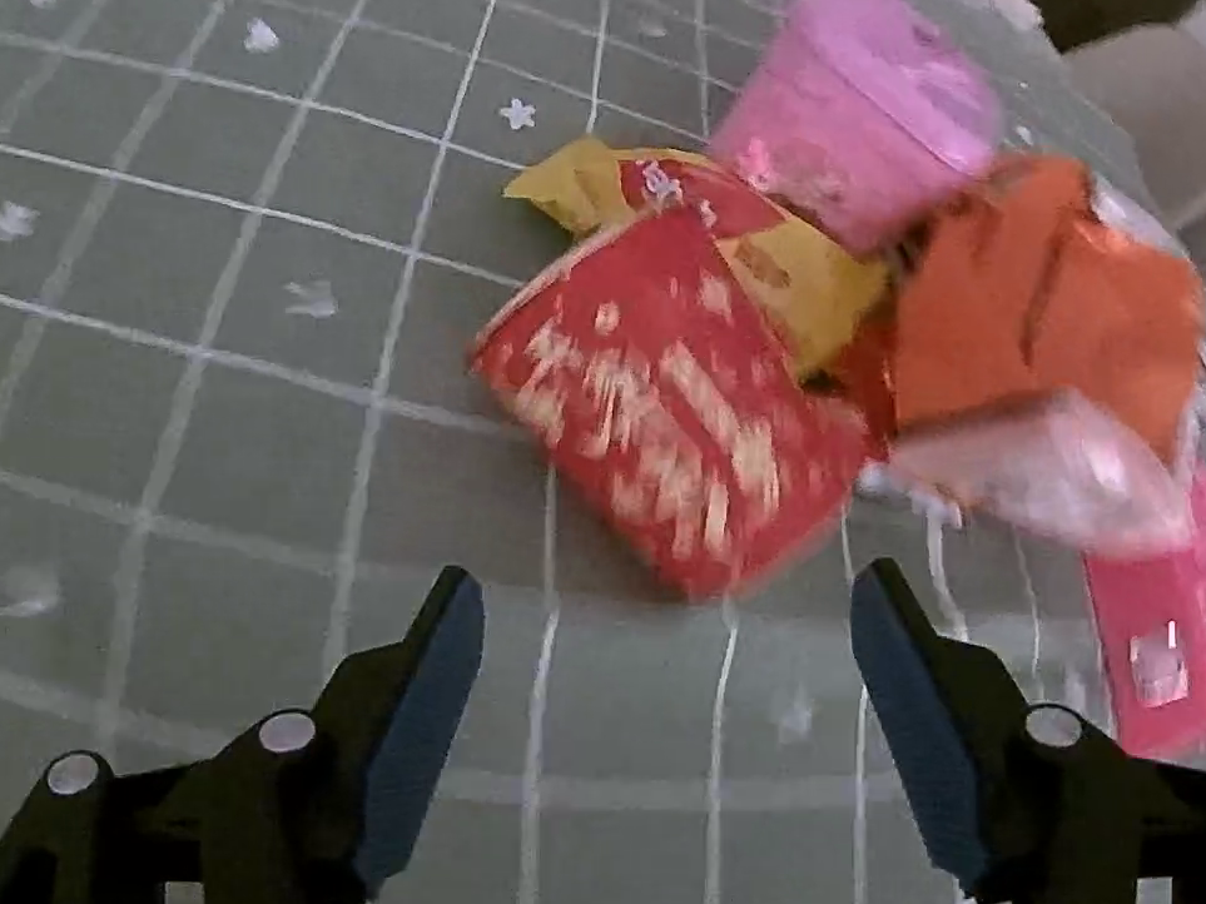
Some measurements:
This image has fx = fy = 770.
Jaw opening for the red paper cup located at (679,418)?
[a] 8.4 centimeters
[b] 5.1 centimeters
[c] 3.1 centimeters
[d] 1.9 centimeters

[a]

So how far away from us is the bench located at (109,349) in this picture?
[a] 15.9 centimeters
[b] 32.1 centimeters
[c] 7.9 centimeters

[a]

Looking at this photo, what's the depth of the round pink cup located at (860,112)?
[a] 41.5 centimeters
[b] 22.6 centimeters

[b]

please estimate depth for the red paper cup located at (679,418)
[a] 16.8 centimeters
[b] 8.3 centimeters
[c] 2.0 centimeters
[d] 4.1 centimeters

[a]

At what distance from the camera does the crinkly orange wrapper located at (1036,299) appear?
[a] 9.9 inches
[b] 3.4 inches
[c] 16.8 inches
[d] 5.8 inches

[a]

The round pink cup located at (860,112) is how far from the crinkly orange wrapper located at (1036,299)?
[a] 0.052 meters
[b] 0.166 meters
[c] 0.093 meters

[c]

